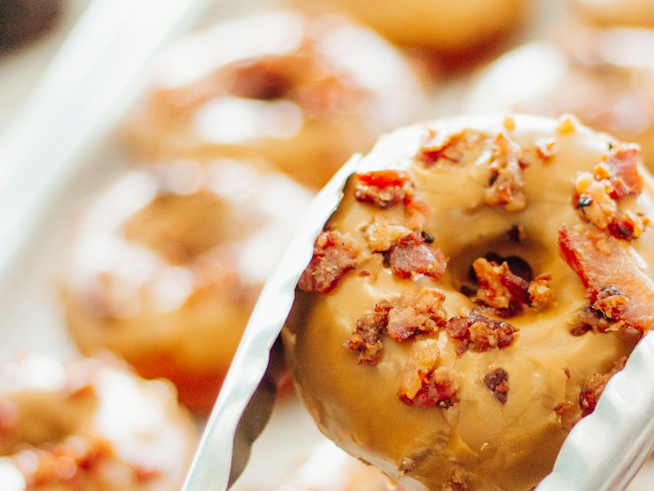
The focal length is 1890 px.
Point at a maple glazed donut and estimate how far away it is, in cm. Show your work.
Location: (484, 298)
Endpoints: (337, 442), (636, 146)
Apparent size = √((636 − 337)² + (442 − 146)²) = 421 px
Actual size ≈ 8.6 cm
Depth = focal length × actual size ÷ apparent size = 1890 × 8.6 ÷ 421 = 38.6 cm
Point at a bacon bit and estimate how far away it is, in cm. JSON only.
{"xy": [615, 279], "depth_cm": 37.8}
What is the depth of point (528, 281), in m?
0.395
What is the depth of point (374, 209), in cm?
38.8
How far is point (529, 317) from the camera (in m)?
0.387
